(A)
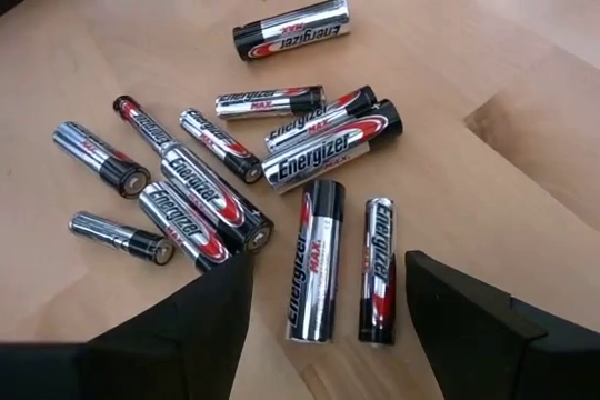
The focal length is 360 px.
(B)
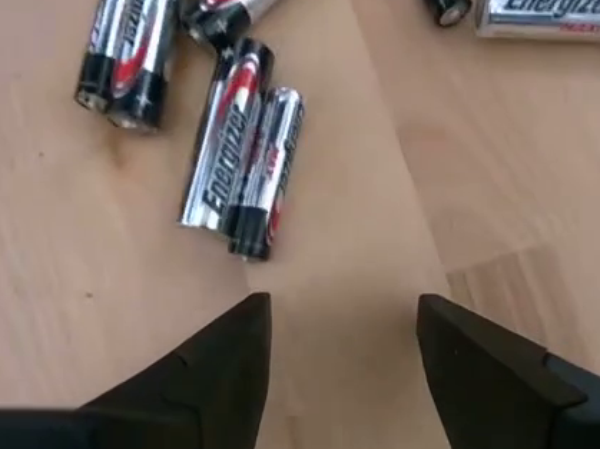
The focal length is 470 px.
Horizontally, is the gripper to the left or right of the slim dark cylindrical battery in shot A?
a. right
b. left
a. right
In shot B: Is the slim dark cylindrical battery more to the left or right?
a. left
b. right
a. left
